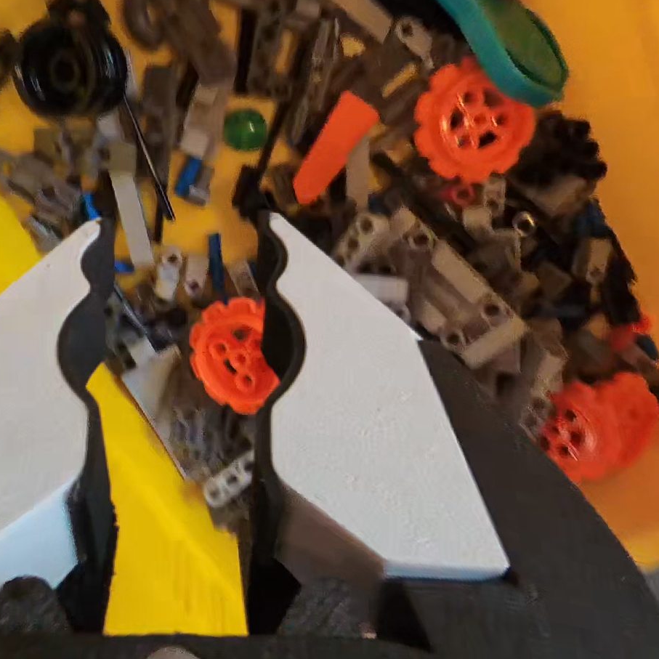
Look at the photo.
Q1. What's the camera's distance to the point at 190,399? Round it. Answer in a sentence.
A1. That's 0.22 metres.

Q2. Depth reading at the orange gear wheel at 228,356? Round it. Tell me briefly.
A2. About 0.21 metres.

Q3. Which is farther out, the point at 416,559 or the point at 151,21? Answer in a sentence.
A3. The point at 151,21 is more distant.

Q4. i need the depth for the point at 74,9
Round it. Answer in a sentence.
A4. I'd say 0.17 metres.

